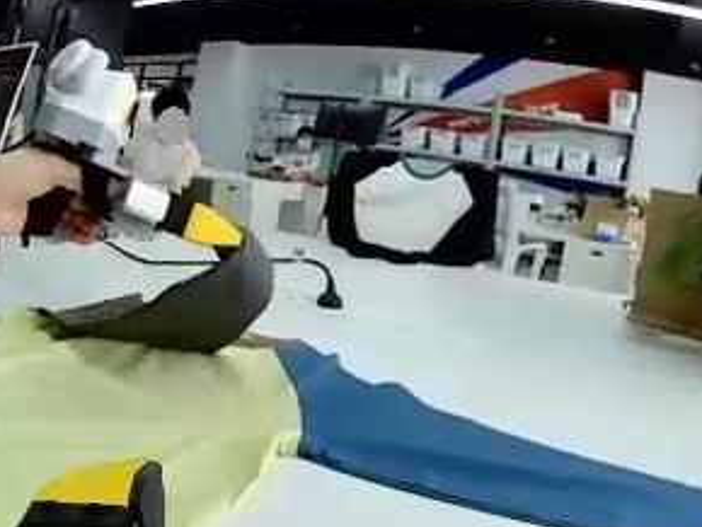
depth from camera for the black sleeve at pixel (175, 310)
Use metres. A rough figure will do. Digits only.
0.4
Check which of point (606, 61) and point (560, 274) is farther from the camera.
point (606, 61)
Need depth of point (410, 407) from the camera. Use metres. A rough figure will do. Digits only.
0.4
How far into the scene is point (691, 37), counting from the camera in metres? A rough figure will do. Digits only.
3.7
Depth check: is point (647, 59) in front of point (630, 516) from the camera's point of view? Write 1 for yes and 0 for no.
0
